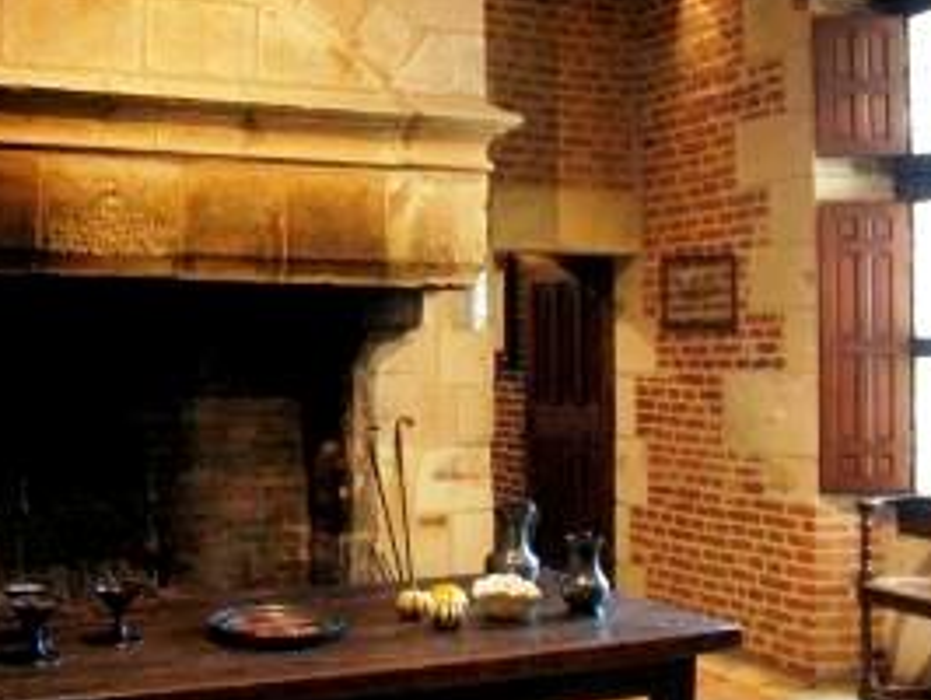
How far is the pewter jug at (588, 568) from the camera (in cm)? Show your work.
Opposite edges: (585, 530), (585, 616)
True span ≈ 22.6 cm
Span in the image = 616 - 530 = 86 px
Focal length ≈ 1380 px
Depth = focal length * true span / span in the image = 1380 * 22.6 / 86 = 362.7 cm
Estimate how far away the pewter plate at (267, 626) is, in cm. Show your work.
Opposite edges: (206, 625), (345, 625)
True span ≈ 33.8 cm
Span in the image = 345 - 206 = 139 px
Depth = focal length * true span / span in the image = 1380 * 33.8 / 139 = 335.6 cm
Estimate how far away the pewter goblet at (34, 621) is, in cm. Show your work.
Opposite edges: (24, 579), (48, 661)
True span ≈ 19.0 cm
Span in the image = sqrt((48 - 24)^2 + (661 - 579)^2) = 85 px
Depth = focal length * true span / span in the image = 1380 * 19.0 / 85 = 308.5 cm
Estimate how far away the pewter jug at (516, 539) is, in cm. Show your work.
Opposite edges: (524, 496), (524, 578)
True span ≈ 23.5 cm
Span in the image = 578 - 496 = 82 px
Depth = focal length * true span / span in the image = 1380 * 23.5 / 82 = 395.5 cm
